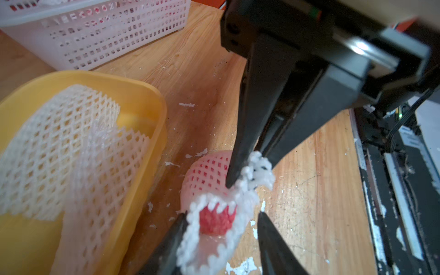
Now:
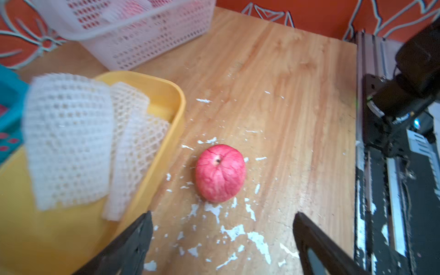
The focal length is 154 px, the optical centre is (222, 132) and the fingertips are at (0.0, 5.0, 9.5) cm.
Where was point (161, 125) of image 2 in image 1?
[137, 140]
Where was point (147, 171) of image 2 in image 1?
[120, 211]
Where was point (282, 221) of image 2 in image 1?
[297, 243]
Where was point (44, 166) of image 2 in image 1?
out of view
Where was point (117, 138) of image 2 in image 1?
[72, 163]
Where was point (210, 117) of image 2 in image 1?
[197, 124]
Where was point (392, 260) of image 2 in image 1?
[413, 268]
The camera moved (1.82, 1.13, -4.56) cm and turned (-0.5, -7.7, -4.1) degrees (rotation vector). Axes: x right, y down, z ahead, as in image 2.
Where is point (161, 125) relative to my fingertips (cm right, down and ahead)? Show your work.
Match in image 1: (137, 140)
Lens distortion: small
With the camera's turn undone = (137, 140) rotated by (0.5, 7.7, 4.1) degrees = (162, 133)
Shift in y = 133 - 125 = 8 px, too small to triangulate
Estimated depth ≈ 21.3 cm
Right of the camera = (x - centre x) * depth / focal length = (161 - 222) * 21.3 / 154 = -8.4 cm
Down from the camera = (y - centre y) * depth / focal length = (125 - 132) * 21.3 / 154 = -1.0 cm
Offset = (right, down, depth) - fingertips = (-8.4, -1.0, 21.3) - (0.0, 5.0, 9.5) = (-8.4, -6.0, 11.8) cm
Between the fingers? no
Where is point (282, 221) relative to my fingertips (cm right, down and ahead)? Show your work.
Match in image 1: (297, 243)
Lens distortion: small
With the camera's turn undone = (297, 243) rotated by (0.5, 7.7, 4.1) degrees = (315, 255)
Shift in y = 255 - 221 = 34 px
Pixels from centre = 255 - 132 = 123 px
Depth = (focal length * move down - pixels from centre * move ahead) / shift = (154 * 1.13 - 123 * (-4.56)) / 34 = (174.02 - (-560.88)) / 34 = 734.9 / 34 = 21.6 cm
Right of the camera ≈ 8.4 cm
Down from the camera ≈ 11.6 cm
Offset = (right, down, depth) - fingertips = (8.4, 11.6, 21.6) - (0.0, 5.0, 9.5) = (8.4, 6.6, 12.1) cm
Between the fingers? no
